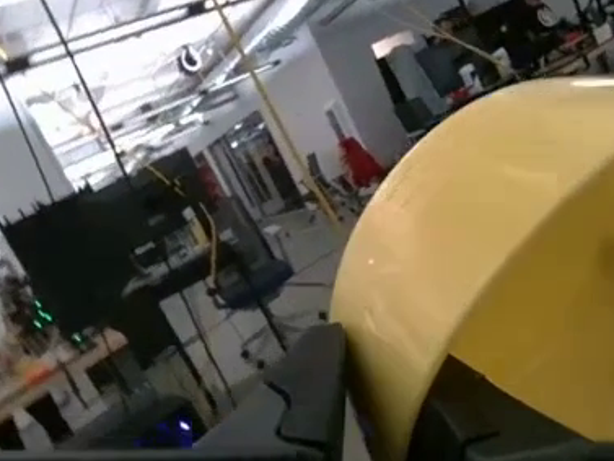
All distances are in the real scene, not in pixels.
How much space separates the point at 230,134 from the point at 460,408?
5002mm

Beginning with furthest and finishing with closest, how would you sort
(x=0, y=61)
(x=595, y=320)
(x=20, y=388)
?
(x=0, y=61)
(x=20, y=388)
(x=595, y=320)

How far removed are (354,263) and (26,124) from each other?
441.8 cm

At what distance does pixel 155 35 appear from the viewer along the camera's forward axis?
14.988ft

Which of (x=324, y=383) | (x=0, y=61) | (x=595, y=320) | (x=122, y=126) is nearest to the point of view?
(x=324, y=383)

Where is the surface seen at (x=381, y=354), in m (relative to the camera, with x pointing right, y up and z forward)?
(0.012, -0.020, 0.084)

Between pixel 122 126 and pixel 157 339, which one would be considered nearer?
pixel 157 339

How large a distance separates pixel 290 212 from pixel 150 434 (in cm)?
310.8

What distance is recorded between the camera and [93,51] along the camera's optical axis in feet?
14.10

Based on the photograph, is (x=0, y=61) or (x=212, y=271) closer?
(x=212, y=271)

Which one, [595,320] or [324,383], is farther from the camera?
[595,320]

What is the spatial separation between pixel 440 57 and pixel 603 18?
1.50 meters

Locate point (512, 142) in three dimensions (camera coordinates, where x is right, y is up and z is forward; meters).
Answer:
(0.034, 0.015, 0.089)

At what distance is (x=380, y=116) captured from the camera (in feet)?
17.32

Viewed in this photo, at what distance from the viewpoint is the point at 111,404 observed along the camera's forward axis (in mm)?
2645

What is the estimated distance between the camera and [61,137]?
3.98 meters

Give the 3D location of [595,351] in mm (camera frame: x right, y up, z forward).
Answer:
(77, -32, 141)

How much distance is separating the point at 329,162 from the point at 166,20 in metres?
1.98

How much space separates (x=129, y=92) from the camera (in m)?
4.61

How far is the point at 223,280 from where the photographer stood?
129.21 inches

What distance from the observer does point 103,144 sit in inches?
160.84

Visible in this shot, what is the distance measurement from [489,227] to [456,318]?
0.01 meters

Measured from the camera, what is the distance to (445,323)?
0.247ft
